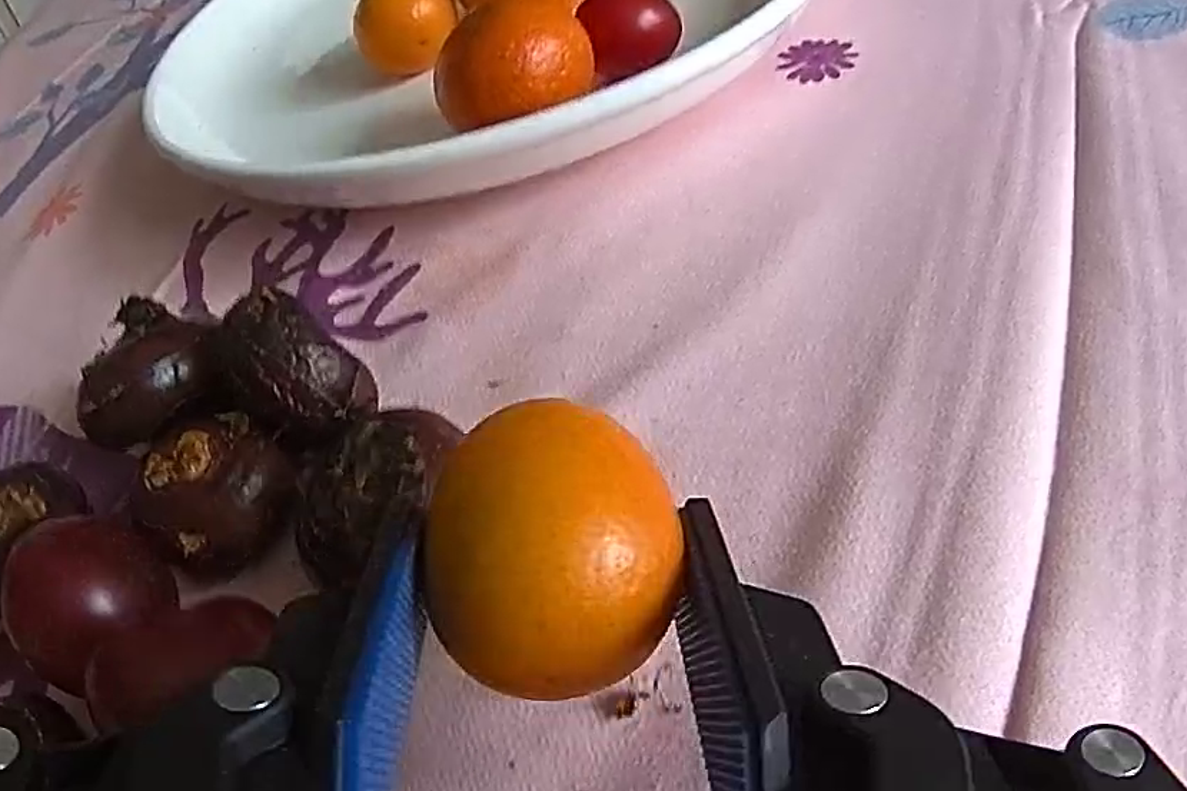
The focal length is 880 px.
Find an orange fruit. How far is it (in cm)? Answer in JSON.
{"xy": [551, 557], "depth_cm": 10.0}
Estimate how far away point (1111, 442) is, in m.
0.141
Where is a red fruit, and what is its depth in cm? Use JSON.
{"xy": [83, 577], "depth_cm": 15.0}
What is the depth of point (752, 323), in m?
0.192
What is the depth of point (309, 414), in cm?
17.5
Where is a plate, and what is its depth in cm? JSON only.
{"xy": [258, 99], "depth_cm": 31.8}
